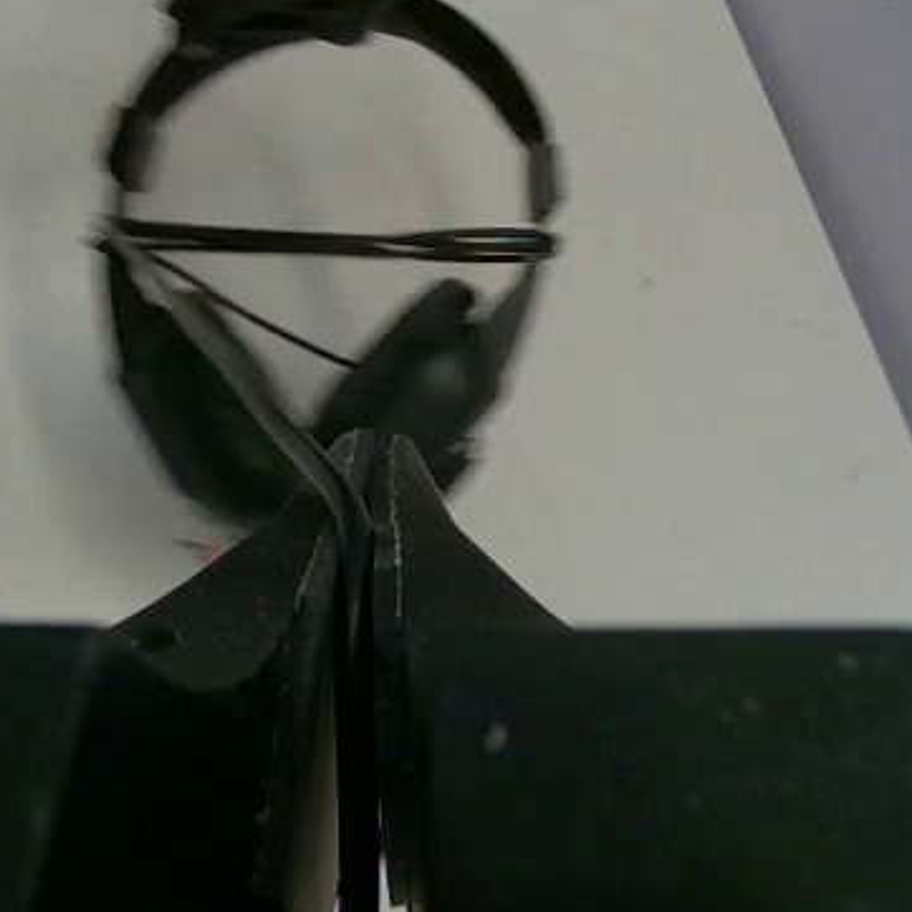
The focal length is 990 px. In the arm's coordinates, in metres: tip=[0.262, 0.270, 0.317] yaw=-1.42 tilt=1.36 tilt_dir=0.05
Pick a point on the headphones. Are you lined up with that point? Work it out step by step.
Headphones: at (327, 274)
Spot straight below the gripper: (83, 681)
Gap right in the picture ≈ 0.089 m
Gap up in the picture ≈ 0.201 m
Picture right, in the arm's axes = (cos(yaw), sin(yaw)) = (cos(-1.42), sin(-1.42)) = (0.150, -0.989)
Picture up, in the arm's axes = (-sin(yaw), cos(yaw)) = (0.989, 0.150)
Move = gap right × picture right + gap up × picture up = 0.089 × (0.150, -0.989) + 0.201 × (0.989, 0.150) = (0.212, -0.058) m
New position = tip + move = (0.262, 0.270) + (0.212, -0.058) = (0.474, 0.212) m
Length of the move = √(0.212² + (-0.058)²) = 0.220 m
Lined up (within 0.02 m)? 0.220 ≥ 0.02, so no
